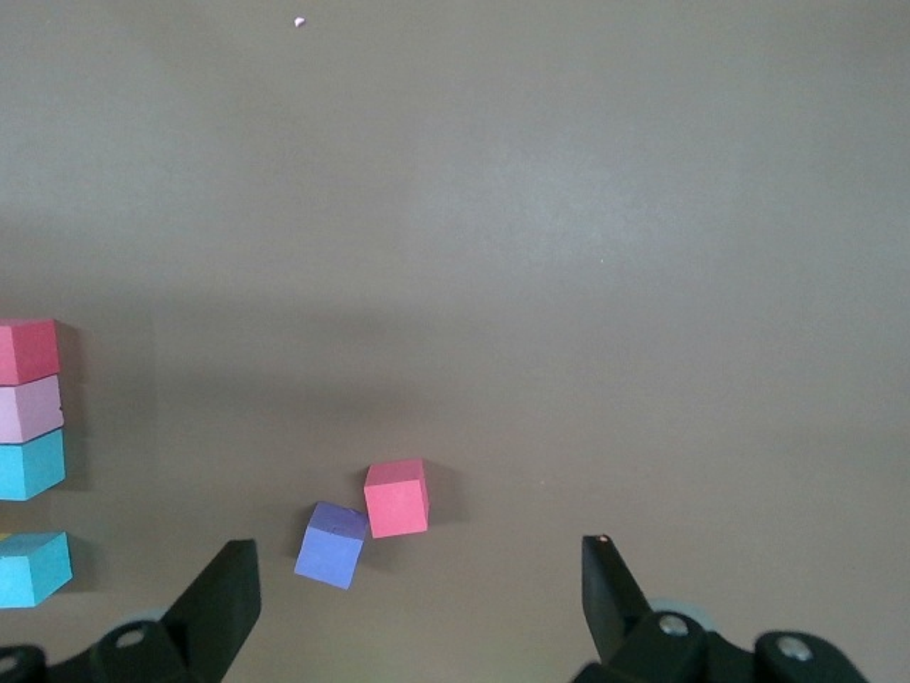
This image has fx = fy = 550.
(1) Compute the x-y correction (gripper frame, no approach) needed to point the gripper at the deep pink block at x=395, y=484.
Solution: Move 50 millimeters left and 133 millimeters down.
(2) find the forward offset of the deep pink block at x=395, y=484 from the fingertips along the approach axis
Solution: That'd be 395 millimeters.
